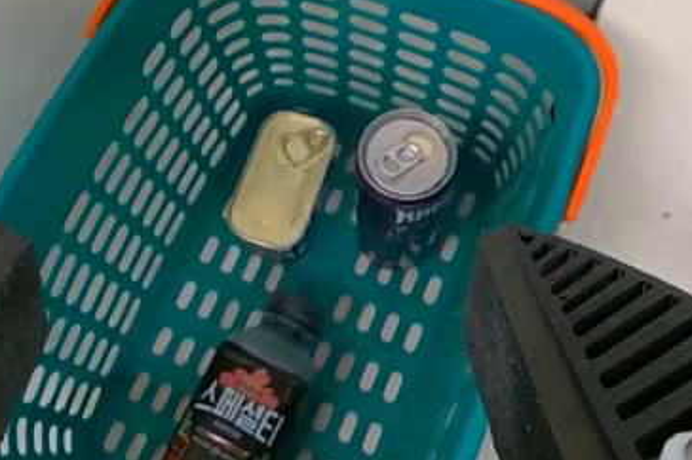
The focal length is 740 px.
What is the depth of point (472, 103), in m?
0.502
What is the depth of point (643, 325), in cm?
9.4
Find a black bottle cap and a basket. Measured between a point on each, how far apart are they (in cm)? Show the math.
Black bottle cap: pixel (284, 305), depth ≈ 48.9 cm
Basket: pixel (246, 14), depth ≈ 50.2 cm
Difference in the image plane ≈ 19.6 cm
Depth difference = 50.2 − 48.9 = 1.3 cm
Total distance = √(difference in the image plane² + depth difference²) = √(19.6² + 1.3²) = 19.6 cm
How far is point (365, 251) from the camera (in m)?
0.532
